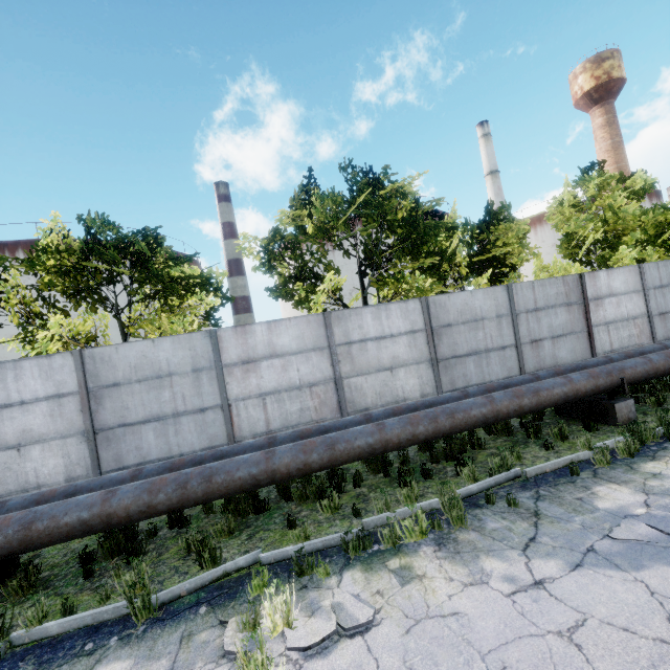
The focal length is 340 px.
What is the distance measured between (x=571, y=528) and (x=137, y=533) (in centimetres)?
686

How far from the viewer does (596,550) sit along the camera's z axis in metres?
3.90

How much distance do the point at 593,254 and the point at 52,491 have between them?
69.0ft

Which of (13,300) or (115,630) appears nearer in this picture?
(115,630)

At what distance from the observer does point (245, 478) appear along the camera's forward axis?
535cm

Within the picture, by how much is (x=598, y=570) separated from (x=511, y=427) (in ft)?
14.9

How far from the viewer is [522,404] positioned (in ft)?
22.1

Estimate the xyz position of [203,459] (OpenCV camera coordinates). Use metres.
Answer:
(-2.42, 2.28, 6.17)

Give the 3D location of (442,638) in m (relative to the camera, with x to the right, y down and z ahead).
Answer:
(1.01, 2.85, 3.15)

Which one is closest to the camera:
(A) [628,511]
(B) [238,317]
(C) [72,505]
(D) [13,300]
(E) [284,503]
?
(A) [628,511]

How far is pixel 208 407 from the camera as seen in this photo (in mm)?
8117

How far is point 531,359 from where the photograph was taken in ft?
34.3

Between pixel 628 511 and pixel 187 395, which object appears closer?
pixel 628 511

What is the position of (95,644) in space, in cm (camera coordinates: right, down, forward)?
(-273, 352, 382)

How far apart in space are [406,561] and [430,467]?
2906mm

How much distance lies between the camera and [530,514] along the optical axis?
15.7 ft

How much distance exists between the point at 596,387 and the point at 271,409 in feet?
24.2

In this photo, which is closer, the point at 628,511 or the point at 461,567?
the point at 461,567

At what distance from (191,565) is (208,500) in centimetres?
89

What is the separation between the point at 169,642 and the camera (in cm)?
366

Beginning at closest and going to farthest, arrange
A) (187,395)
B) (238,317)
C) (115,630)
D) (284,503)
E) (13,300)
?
(115,630)
(284,503)
(187,395)
(13,300)
(238,317)

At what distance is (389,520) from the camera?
4688 millimetres

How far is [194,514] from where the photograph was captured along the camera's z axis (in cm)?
672
